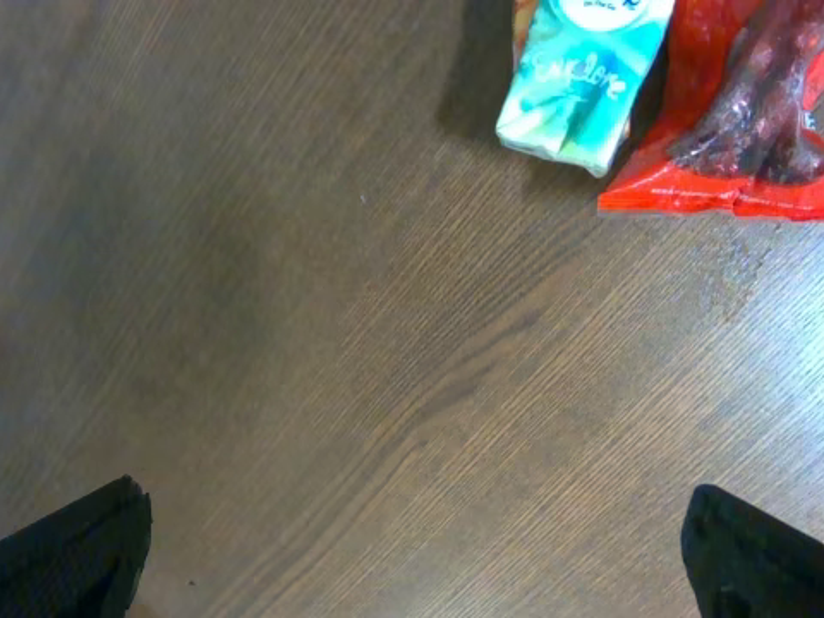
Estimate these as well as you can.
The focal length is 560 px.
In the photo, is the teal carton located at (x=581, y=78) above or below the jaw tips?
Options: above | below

above

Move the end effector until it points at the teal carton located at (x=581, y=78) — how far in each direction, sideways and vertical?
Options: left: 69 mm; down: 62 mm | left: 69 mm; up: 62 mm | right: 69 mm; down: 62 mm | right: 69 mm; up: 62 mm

right: 69 mm; up: 62 mm

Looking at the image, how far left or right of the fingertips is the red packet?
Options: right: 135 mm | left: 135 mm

right: 135 mm

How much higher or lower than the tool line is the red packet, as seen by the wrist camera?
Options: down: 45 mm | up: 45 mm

up: 45 mm

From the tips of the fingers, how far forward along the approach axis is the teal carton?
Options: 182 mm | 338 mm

182 mm

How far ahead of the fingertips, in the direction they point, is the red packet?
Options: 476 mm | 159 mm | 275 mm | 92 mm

159 mm

